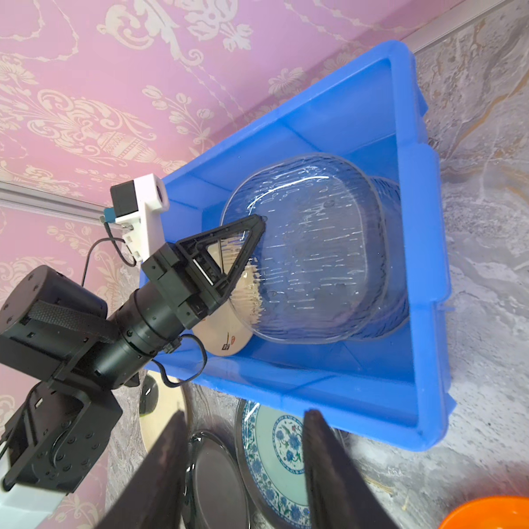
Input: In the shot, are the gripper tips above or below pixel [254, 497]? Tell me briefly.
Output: The gripper tips appear above pixel [254, 497] in the shot.
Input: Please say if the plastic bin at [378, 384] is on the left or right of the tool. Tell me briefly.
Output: Right, that's it.
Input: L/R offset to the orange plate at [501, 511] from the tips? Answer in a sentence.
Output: That's 171 mm to the right.
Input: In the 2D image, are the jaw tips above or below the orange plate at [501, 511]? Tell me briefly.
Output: The jaw tips appear above the orange plate at [501, 511] in the 2D image.
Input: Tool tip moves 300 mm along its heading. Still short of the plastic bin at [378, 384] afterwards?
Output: Nope.
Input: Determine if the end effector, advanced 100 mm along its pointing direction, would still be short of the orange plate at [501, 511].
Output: Nope.
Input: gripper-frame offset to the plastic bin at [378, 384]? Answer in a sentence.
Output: Move the gripper 116 mm to the right, 116 mm down and 122 mm forward.
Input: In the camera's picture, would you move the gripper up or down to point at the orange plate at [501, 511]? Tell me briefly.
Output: Down, as the camera sees it.
